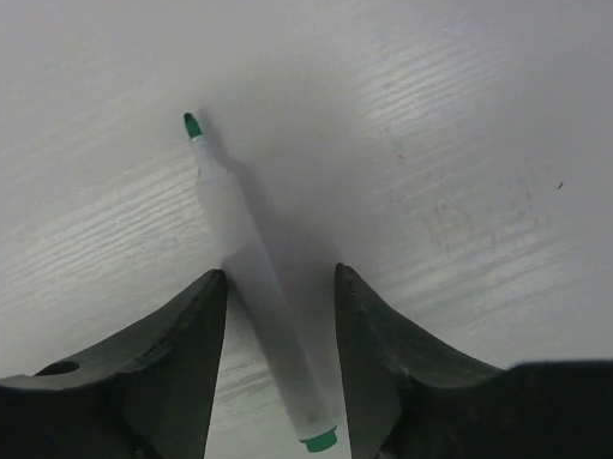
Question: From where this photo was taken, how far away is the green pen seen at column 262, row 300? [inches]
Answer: approx. 6.0 inches

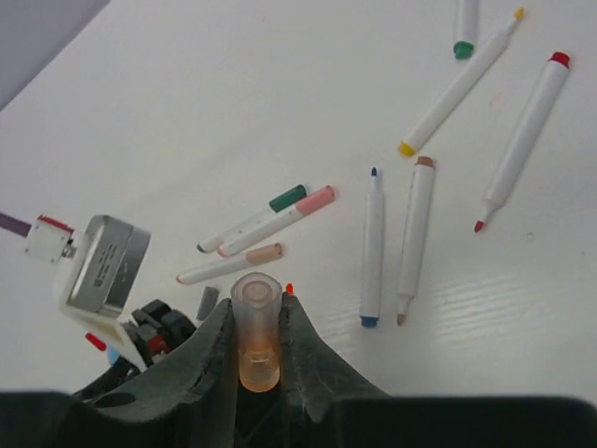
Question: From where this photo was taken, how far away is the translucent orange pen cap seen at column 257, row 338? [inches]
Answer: approx. 4.8 inches

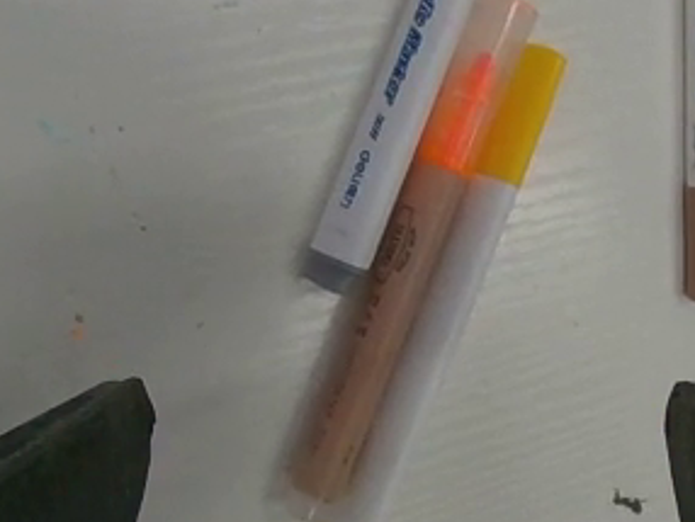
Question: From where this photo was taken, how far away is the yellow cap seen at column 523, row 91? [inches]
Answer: approx. 8.0 inches

